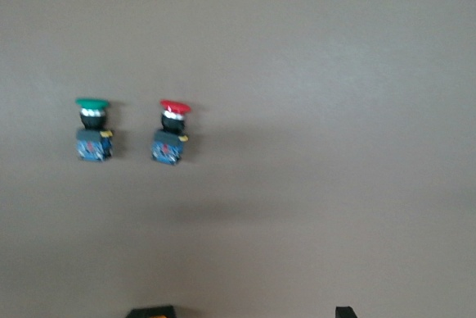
Relative to the gripper, the red cap located at column 181, row 108 is on the left.
Left/right direction to push the green-capped button to the red cap located at column 181, row 108: right.
